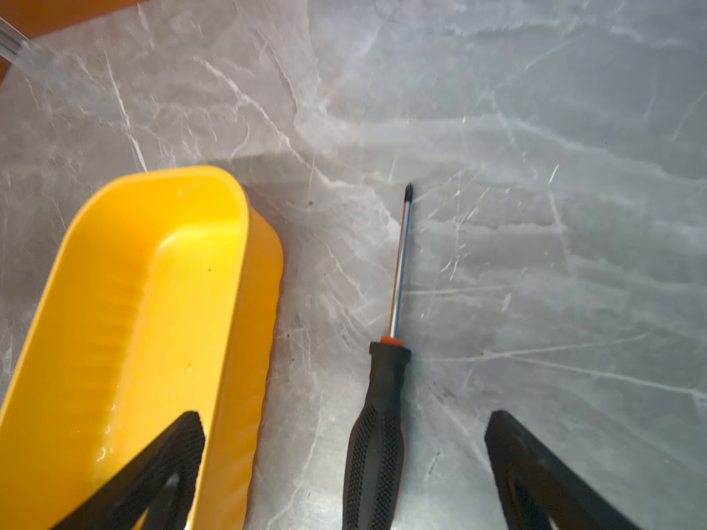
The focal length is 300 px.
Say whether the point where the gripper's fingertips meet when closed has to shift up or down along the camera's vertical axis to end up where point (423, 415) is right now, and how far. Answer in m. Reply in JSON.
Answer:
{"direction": "down", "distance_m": 0.034}

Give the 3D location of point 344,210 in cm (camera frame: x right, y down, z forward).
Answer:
(-0.7, -4.0, 22.8)

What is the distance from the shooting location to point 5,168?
427 mm

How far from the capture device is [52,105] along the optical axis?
0.435 metres

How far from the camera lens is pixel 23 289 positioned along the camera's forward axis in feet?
1.094

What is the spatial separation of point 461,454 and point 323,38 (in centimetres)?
34.2

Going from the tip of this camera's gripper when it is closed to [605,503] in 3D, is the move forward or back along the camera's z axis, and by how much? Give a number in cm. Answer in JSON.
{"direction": "back", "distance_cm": 3.2}

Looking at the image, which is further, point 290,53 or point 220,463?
point 290,53

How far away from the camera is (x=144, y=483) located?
6.5cm

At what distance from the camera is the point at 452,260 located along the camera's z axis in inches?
7.60

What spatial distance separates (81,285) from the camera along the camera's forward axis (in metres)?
0.224

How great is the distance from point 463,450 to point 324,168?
20.5 centimetres

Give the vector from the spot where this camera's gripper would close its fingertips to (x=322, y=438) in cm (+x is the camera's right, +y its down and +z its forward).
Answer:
(-1.8, 5.4, 9.3)

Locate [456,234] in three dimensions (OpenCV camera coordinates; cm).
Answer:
(6.8, -1.9, 19.7)

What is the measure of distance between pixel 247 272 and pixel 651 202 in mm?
232

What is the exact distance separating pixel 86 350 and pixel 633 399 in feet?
1.149

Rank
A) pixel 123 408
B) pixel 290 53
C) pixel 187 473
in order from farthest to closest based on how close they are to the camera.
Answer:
pixel 290 53
pixel 123 408
pixel 187 473

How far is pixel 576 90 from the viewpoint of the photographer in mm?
197

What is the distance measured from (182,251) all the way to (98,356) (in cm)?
9.7

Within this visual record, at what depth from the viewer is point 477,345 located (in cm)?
17.6

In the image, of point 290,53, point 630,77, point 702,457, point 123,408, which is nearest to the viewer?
point 702,457

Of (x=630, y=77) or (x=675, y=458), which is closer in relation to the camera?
(x=675, y=458)

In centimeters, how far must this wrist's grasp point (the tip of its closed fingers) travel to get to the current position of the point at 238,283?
9.6

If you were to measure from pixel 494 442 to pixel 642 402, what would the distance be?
0.110m

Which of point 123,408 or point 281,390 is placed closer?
point 281,390

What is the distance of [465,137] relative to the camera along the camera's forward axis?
21.3 cm

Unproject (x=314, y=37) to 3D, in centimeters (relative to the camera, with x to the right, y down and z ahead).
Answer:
(-3.9, -21.4, 29.3)
